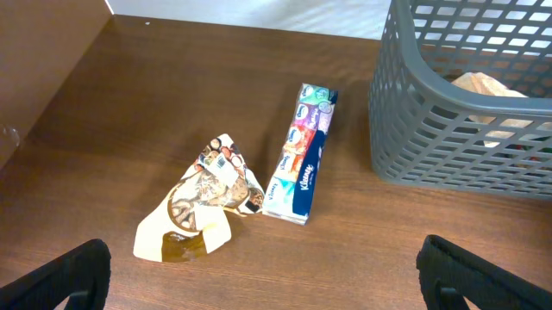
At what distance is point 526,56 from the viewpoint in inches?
20.81

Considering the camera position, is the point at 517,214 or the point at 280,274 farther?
the point at 517,214

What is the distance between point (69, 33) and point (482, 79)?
0.86 meters

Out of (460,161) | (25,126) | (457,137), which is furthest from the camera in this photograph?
(25,126)

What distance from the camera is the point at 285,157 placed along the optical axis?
0.47m

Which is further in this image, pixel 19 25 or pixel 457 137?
pixel 19 25

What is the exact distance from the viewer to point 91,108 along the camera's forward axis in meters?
0.59

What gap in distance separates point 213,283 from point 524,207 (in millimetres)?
545

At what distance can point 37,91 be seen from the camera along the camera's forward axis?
57.1 centimetres

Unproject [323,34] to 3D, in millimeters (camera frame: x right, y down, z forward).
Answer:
(116, -305, 703)

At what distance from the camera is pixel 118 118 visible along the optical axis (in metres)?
0.58

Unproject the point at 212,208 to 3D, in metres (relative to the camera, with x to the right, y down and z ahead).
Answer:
(-0.102, 0.084, 0.445)

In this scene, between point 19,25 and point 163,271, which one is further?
point 19,25

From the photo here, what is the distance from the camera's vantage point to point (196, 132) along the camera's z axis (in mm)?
562

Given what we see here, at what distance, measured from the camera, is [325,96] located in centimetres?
52.8

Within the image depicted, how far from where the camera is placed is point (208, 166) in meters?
0.44

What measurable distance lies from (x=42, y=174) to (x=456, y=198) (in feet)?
2.49

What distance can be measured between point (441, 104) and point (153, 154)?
1.577 ft

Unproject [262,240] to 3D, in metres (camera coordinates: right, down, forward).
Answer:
(-0.023, 0.139, 0.460)

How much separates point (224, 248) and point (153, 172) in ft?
0.65

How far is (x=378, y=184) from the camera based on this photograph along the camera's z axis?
0.51 m

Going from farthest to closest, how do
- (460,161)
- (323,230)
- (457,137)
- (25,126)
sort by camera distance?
1. (25,126)
2. (323,230)
3. (460,161)
4. (457,137)

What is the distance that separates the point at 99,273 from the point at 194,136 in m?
0.48
